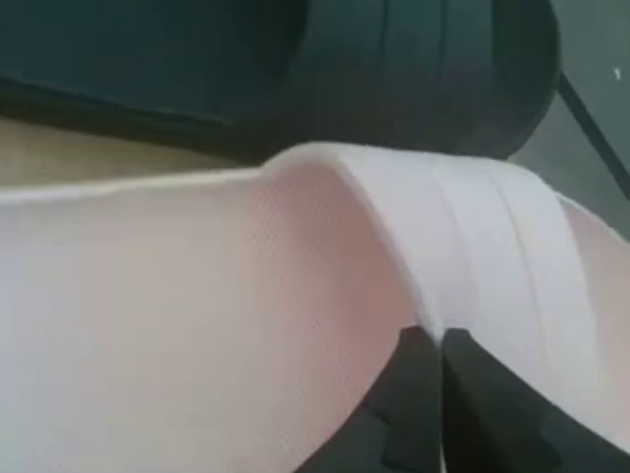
Q1. Which object has the greater depth, the black slides at (x=269, y=31) or the spot at pixel (x=226, y=418)?
A1. That would be the black slides at (x=269, y=31).

Q2. Distance of the spot at pixel (x=568, y=83) from the lens?
A2. The camera is 1790 millimeters from the spot at pixel (x=568, y=83).

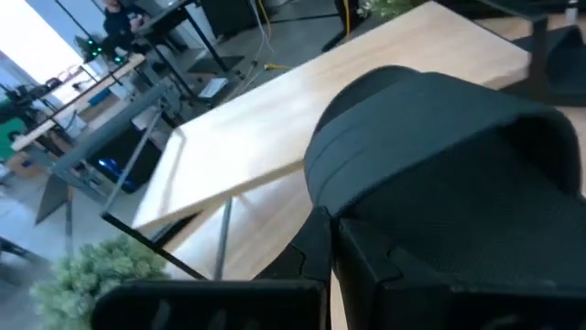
Q3. Which object has the greater depth, the spot at pixel (x=95, y=141) or the shelf board at (x=302, y=120)?
A3. That would be the spot at pixel (x=95, y=141).

Q4. Distance of the spot at pixel (x=129, y=115) from the lens?
A4. The camera is 2713 millimeters from the spot at pixel (x=129, y=115).

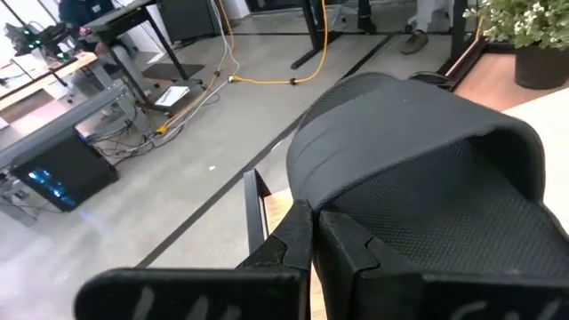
Q5. Which object has the greater depth, the strap at (x=401, y=116) or the spot at pixel (x=192, y=138)?
A5. That would be the spot at pixel (x=192, y=138).

Q6. Distance of the spot at pixel (x=119, y=285) from the lens?
A6. The camera is 35 millimeters from the spot at pixel (x=119, y=285).

